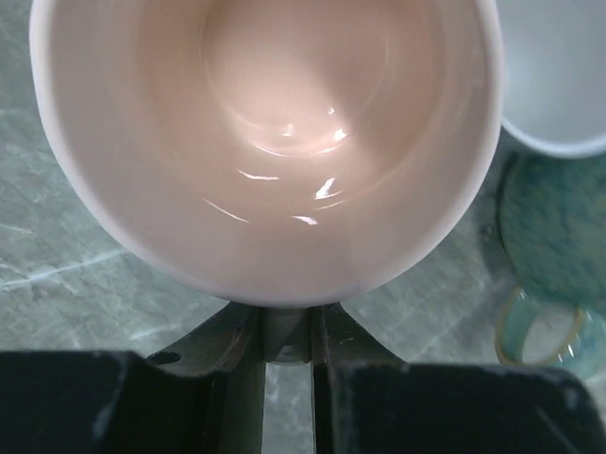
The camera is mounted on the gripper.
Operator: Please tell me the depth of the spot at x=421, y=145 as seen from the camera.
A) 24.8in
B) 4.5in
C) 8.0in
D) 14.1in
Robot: B
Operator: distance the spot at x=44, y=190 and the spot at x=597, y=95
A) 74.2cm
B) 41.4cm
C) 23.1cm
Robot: C
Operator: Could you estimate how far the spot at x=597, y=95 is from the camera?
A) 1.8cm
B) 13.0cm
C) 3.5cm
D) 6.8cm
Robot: B
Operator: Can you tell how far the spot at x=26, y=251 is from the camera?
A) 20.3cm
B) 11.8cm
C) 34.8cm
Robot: A
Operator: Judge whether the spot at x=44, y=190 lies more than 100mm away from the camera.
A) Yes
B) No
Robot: A
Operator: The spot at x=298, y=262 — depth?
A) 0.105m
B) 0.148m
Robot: A
